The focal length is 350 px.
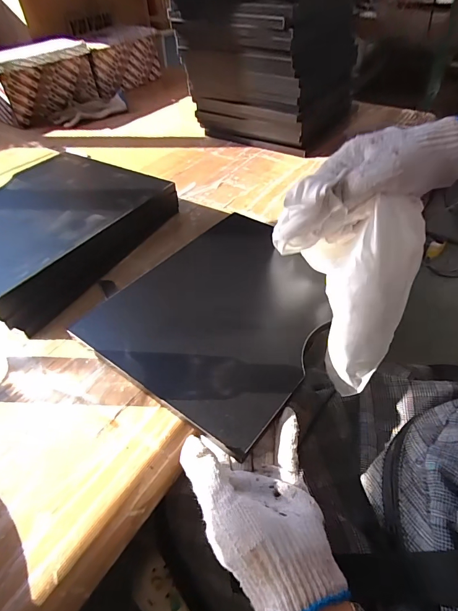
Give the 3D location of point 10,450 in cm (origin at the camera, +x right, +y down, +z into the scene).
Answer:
(-18.5, 12.4, 28.2)

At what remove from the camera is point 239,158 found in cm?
72.4

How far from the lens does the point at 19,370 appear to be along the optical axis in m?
0.346

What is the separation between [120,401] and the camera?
1.038 feet

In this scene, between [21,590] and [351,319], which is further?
[351,319]

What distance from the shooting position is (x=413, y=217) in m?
0.350

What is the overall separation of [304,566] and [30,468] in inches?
8.78

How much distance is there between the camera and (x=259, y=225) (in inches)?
20.34

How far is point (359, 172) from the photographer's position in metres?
0.324

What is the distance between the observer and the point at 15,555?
223mm

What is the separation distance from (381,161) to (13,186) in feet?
1.631

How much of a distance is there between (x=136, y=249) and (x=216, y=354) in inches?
9.34

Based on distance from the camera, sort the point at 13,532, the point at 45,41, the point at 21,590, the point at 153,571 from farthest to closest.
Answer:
1. the point at 45,41
2. the point at 153,571
3. the point at 13,532
4. the point at 21,590

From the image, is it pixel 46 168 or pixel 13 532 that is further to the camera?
pixel 46 168

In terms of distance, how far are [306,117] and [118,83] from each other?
2.069 feet

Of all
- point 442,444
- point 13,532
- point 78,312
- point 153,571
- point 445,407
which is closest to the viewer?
point 13,532

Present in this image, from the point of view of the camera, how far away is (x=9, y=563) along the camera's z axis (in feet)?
0.724

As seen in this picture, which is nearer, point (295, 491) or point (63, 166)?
point (295, 491)

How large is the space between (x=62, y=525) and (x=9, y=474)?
0.067 metres

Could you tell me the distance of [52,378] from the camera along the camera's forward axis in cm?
33.8

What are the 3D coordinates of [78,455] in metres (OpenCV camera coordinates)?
(-0.126, 0.126, 0.278)

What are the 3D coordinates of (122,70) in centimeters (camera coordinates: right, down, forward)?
(-29.1, -63.4, 103.7)

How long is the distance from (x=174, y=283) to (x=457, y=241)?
193.8 centimetres
